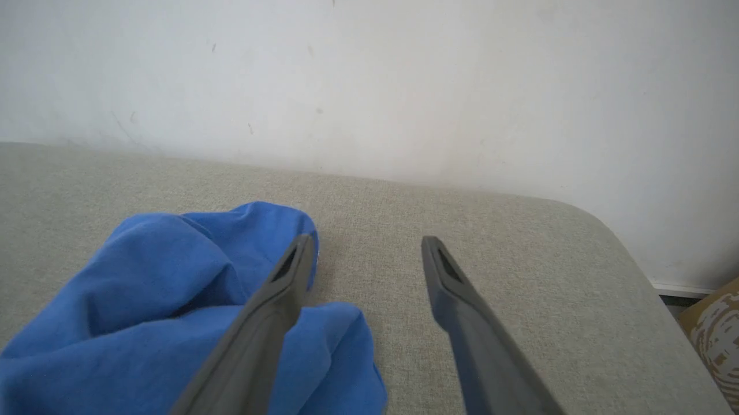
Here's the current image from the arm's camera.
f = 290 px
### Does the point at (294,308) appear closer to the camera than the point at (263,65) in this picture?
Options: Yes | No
Yes

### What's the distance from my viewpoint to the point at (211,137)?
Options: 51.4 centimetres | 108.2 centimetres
51.4 centimetres

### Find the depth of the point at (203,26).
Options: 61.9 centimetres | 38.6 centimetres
38.6 centimetres

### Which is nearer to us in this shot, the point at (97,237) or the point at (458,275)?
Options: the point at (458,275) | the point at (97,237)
the point at (458,275)

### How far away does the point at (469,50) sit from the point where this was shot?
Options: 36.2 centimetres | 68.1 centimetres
36.2 centimetres

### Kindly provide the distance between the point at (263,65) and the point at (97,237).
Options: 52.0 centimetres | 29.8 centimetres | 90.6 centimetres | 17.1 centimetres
29.8 centimetres

